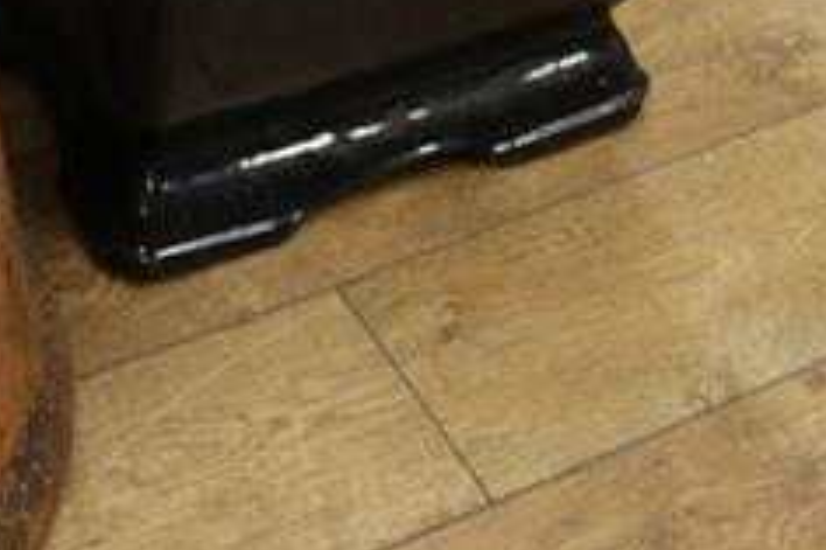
How long would a straight line from point (407, 239) to the planter foot seen at (313, 138) be? Report lengths in m. Digits only. Answer: 0.08
How long would a straight line from point (348, 415) to point (99, 239) be? Report lengths in m. Digits only. Answer: 0.16
What's the depth to point (442, 422)? Report lengths in m. Digits only. Answer: 1.45
What's the distance to the planter foot seen at (313, 138) from the camera position? Report lengths in m. Digits only. Answer: 1.52
How far is point (99, 239) from me, looking through this camera? Report lengths in m. Digits only. Answer: 1.51
How much distance separates the camera from point (348, 415)? Report lengths in m. Digits only. Answer: 1.45
